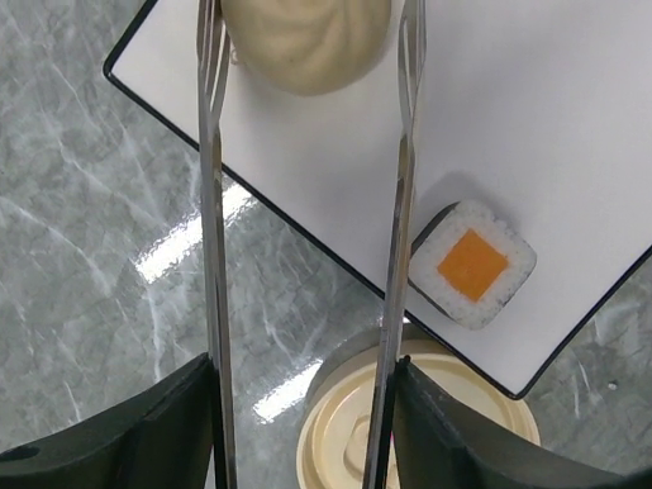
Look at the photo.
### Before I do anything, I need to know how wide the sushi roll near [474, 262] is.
I'd put it at 4.2 cm.

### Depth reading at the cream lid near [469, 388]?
About 23.5 cm from the camera.

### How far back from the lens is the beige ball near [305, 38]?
Around 16.0 cm.

